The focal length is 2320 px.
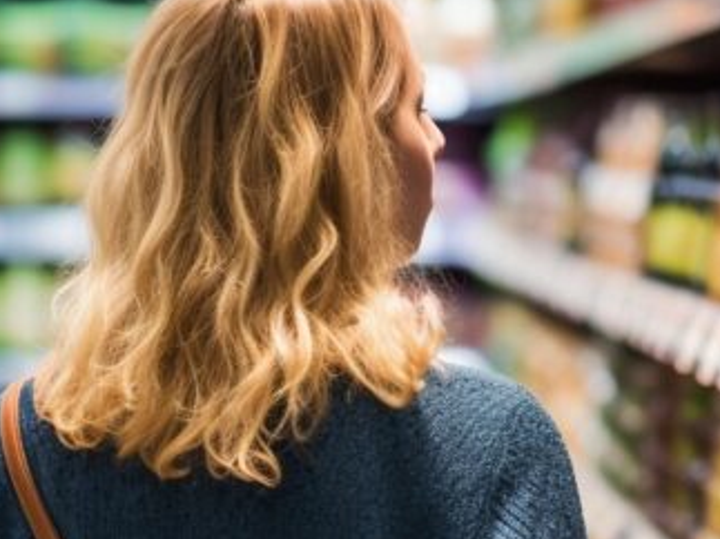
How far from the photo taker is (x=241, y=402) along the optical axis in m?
1.79

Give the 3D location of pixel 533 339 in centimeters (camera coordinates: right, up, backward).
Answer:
(42, -17, -566)

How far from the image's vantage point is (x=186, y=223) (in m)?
1.86

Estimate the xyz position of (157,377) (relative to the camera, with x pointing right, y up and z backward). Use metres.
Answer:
(-0.16, -0.09, -1.83)

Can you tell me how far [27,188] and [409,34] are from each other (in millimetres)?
4760

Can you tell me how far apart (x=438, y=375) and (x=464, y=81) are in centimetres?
491

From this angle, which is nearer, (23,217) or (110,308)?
(110,308)

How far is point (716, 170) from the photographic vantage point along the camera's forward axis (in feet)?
11.3

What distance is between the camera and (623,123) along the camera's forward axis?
4.31m

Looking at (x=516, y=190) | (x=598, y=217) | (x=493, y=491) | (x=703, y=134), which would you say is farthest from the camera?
(x=516, y=190)

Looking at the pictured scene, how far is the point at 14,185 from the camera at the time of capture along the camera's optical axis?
6.60m

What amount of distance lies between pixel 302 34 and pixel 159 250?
0.21 metres

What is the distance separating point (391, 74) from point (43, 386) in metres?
0.38

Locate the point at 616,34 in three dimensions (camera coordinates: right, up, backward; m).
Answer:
(0.42, 0.38, -3.89)

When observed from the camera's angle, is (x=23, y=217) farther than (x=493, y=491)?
Yes

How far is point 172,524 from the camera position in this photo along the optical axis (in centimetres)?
184

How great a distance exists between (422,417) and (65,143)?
504cm

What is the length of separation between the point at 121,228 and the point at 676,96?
2723 millimetres

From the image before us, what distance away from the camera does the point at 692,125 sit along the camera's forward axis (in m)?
3.68

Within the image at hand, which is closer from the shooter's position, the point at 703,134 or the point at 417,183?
the point at 417,183

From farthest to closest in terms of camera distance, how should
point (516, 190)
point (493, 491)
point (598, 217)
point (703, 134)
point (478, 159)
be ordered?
point (478, 159) > point (516, 190) > point (598, 217) > point (703, 134) > point (493, 491)

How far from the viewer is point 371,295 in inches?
74.2

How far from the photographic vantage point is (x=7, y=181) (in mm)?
6608
